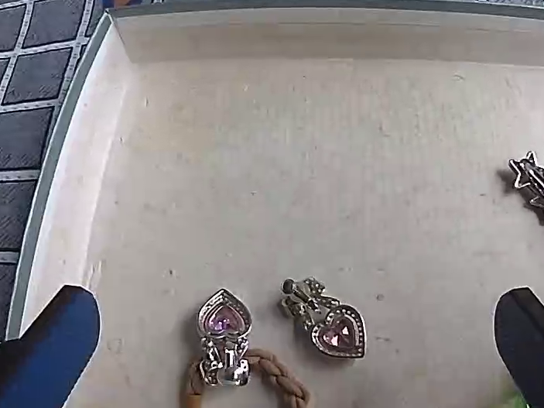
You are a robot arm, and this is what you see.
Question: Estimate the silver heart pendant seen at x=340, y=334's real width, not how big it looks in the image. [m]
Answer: Maybe 0.018 m.

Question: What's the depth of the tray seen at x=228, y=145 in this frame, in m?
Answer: 0.192 m, roughly.

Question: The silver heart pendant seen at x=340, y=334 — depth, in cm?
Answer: I'd say 14.6 cm.

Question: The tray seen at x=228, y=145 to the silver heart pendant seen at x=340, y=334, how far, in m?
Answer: Close to 0.087 m.

